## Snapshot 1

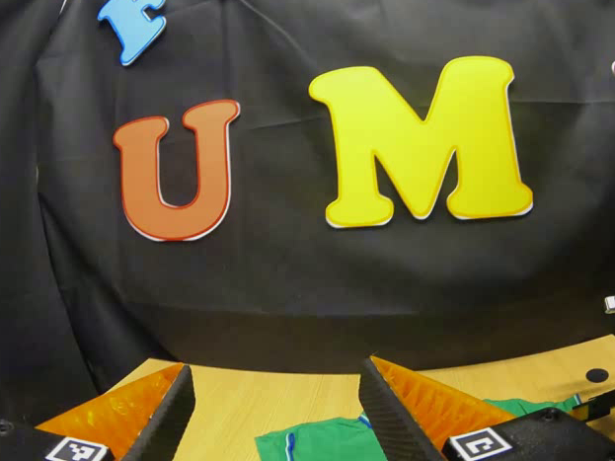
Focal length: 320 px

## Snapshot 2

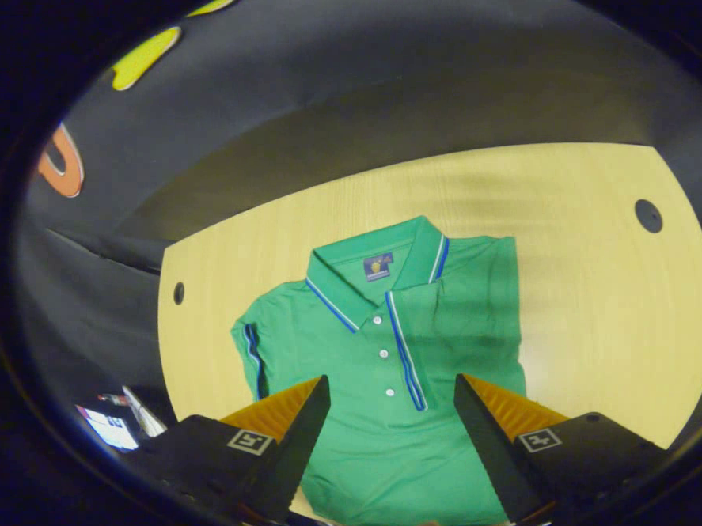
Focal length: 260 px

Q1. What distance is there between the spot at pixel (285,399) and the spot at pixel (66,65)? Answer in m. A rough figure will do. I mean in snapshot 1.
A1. 0.95 meters

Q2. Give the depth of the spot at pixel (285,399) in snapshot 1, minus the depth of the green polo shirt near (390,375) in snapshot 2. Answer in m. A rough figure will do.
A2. 0.21 meters

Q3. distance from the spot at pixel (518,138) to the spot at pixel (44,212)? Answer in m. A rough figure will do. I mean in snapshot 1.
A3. 0.93 meters

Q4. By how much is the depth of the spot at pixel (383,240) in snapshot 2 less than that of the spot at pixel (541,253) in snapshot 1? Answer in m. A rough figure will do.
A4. 0.09 meters

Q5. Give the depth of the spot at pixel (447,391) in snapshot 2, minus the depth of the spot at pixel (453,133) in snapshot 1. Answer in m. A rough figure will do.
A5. -0.18 meters

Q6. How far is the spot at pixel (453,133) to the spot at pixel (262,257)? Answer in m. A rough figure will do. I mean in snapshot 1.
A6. 0.37 meters

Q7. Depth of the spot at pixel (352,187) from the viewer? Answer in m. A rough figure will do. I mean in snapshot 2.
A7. 0.36 meters

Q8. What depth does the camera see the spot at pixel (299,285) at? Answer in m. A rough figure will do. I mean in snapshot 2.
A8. 0.33 meters

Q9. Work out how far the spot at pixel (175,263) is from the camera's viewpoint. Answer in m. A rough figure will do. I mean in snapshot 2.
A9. 0.51 meters

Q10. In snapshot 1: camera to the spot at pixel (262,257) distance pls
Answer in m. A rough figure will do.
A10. 0.50 meters

